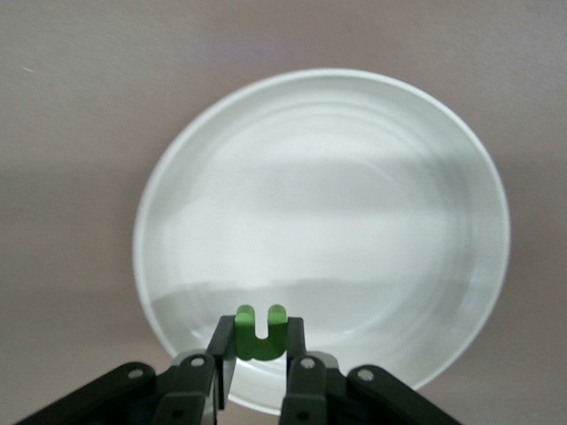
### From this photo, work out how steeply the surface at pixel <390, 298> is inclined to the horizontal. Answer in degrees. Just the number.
5

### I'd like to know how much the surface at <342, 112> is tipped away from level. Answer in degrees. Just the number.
30

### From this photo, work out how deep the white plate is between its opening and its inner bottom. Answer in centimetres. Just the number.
2.2

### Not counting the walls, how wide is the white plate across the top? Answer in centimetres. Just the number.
18.6

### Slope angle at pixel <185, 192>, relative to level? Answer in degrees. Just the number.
36

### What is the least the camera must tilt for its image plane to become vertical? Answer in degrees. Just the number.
75

